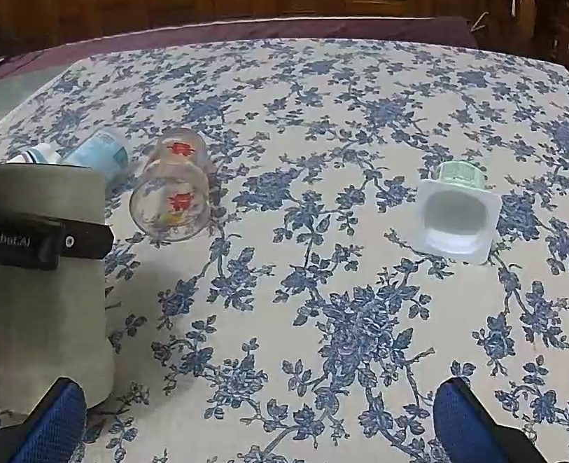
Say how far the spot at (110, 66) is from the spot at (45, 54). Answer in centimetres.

That's roughly 100.5 cm.

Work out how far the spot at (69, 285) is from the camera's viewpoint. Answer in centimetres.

Roughly 19.9 cm from the viewpoint.

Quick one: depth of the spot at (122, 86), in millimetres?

Roughly 662 mm.

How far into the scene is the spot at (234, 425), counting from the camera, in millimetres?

235 mm or so.

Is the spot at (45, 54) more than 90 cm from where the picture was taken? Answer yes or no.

yes

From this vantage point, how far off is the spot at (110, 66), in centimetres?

75.3 cm, roughly.

